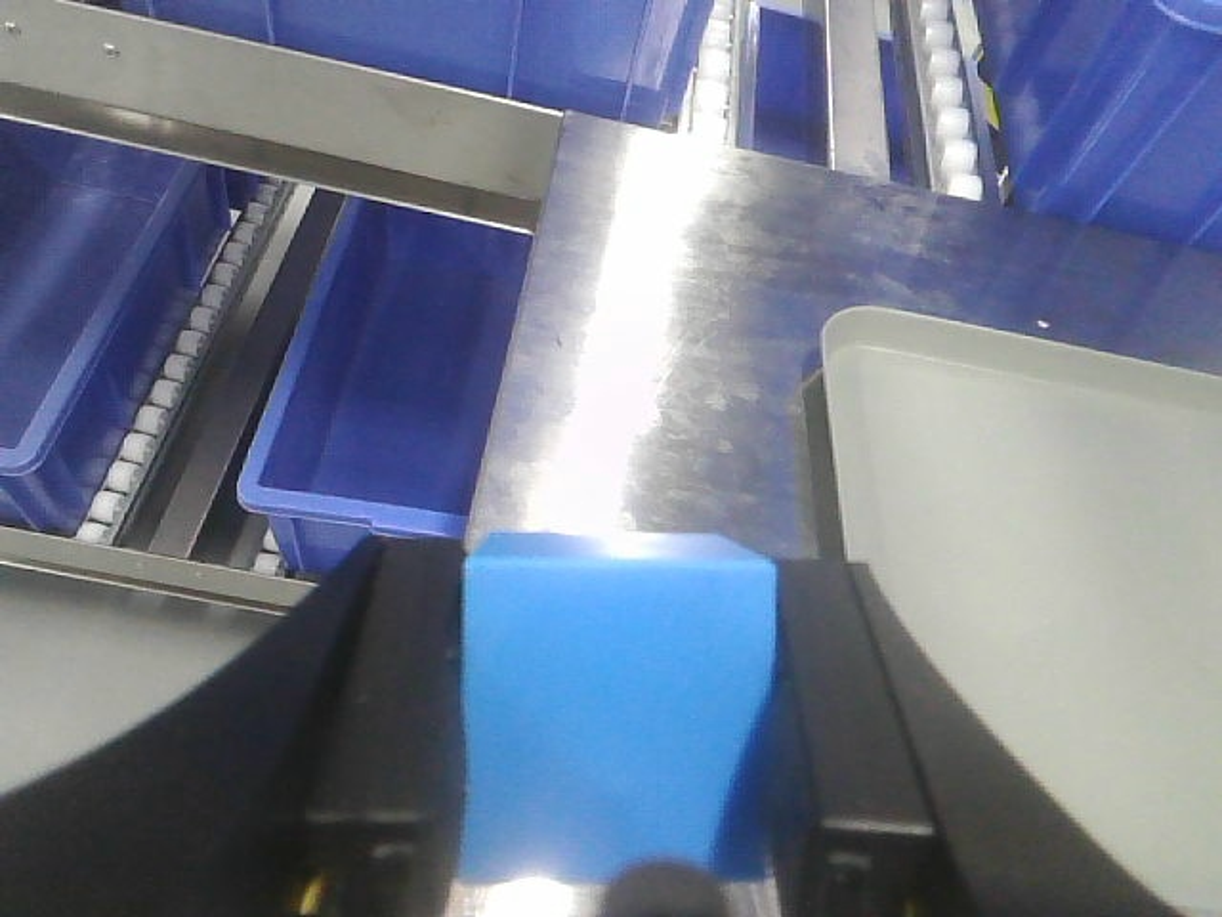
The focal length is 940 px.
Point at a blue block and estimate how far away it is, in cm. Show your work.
Location: (617, 654)
Edges: (615, 874), (620, 536)
Size in the image = √((620 - 615)² + (874 - 536)²) = 338 px
Actual size ≈ 3.7 cm
Depth = focal length · actual size / size in the image = 940 · 3.7 / 338 = 10.3 cm
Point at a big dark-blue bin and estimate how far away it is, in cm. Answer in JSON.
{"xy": [1110, 85], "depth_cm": 49.6}
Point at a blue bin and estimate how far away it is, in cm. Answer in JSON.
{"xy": [375, 421], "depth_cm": 97.1}
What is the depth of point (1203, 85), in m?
0.48
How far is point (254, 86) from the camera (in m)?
0.55
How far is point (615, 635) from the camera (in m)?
0.10
